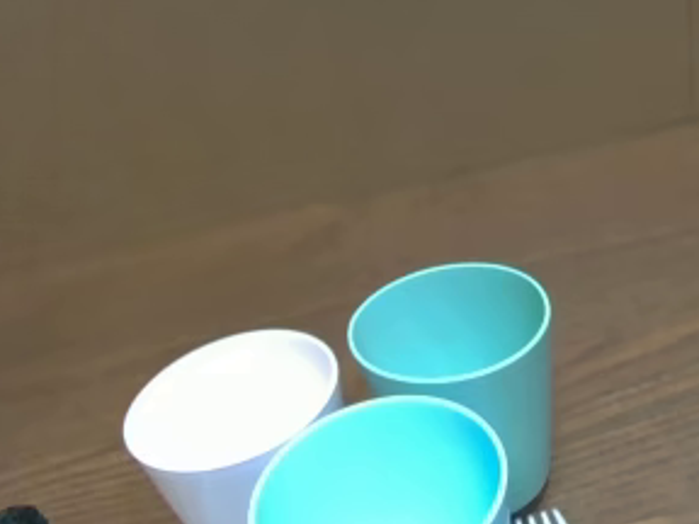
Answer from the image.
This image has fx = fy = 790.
point (x=316, y=316) camera range - 0.479 m
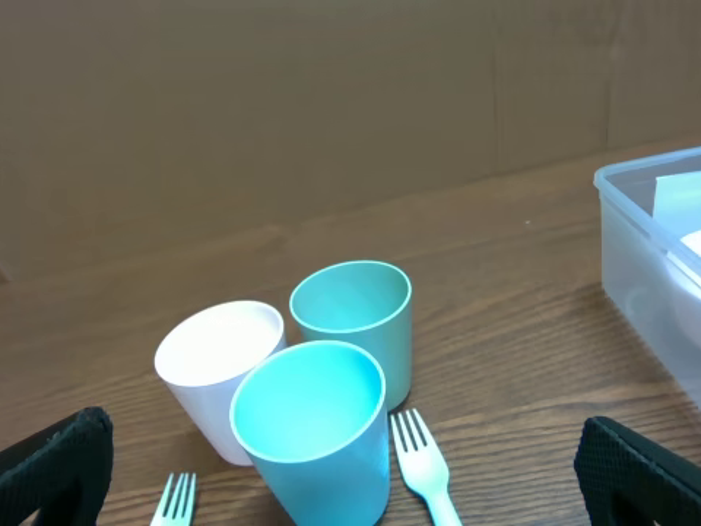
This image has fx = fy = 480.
point (x=419, y=447) camera range - 0.278 m
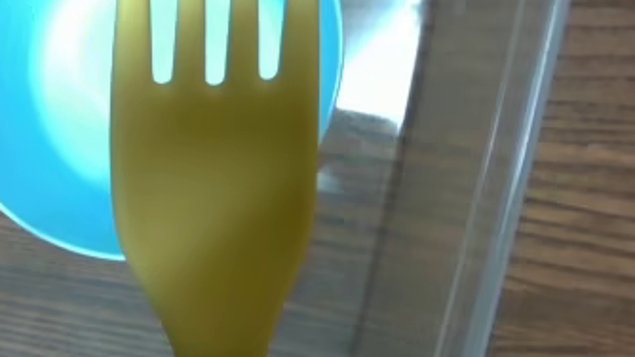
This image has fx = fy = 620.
point (x=561, y=73) camera range - 0.235 m
